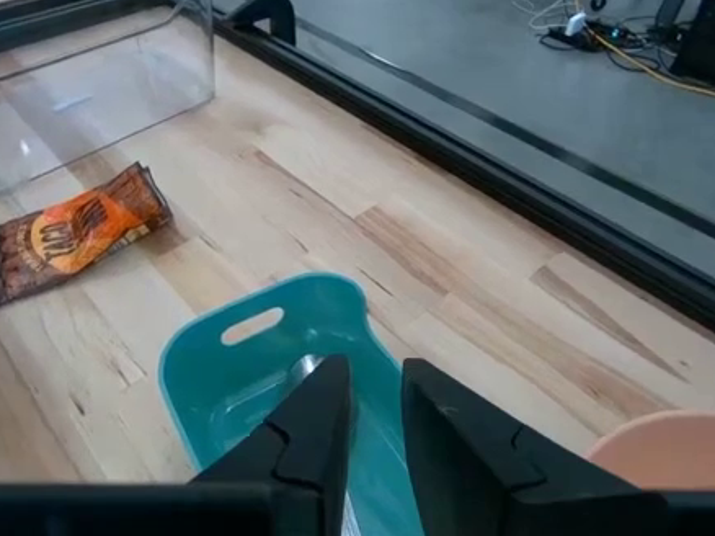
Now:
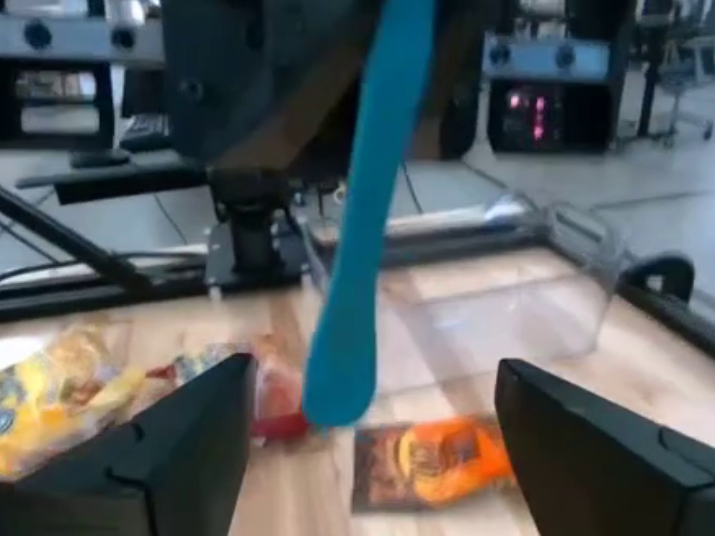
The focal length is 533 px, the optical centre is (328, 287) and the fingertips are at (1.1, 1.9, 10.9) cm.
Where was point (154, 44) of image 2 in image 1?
out of view
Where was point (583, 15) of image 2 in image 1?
out of view
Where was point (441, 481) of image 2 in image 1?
[78, 252]
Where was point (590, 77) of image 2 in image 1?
out of view
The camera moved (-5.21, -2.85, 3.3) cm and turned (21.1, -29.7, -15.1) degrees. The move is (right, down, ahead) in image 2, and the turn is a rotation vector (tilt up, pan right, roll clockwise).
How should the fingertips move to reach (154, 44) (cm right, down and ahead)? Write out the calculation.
Match in image 1: out of view, so can't triangulate
Estimated depth ~ 13.3 cm
Right of the camera = (x - centre x) * depth / focal length = (154 - 328) * 13.3 / 533 = -4.3 cm
Down from the camera = (y - centre y) * depth / focal length = (44 - 287) * 13.3 / 533 = -6.1 cm
From the fingertips = (right, down, depth) - fingertips = (-4.3, -6.1, 13.3) - (1.1, 1.9, 10.9) = (-5.4, -8.0, 2.4) cm
Between the fingers? no
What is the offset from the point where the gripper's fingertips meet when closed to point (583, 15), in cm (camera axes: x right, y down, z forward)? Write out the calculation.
Match in image 1: out of view, so can't triangulate
Estimated depth ~ 15.8 cm
Right of the camera = (x - centre x) * depth / focal length = (583 - 328) * 15.8 / 533 = 7.6 cm
Down from the camera = (y - centre y) * depth / focal length = (15 - 287) * 15.8 / 533 = -8.1 cm
From the fingertips = (right, down, depth) - fingertips = (7.6, -8.1, 15.8) - (1.1, 1.9, 10.9) = (6.5, -10.0, 4.9) cm
Between the fingers? no
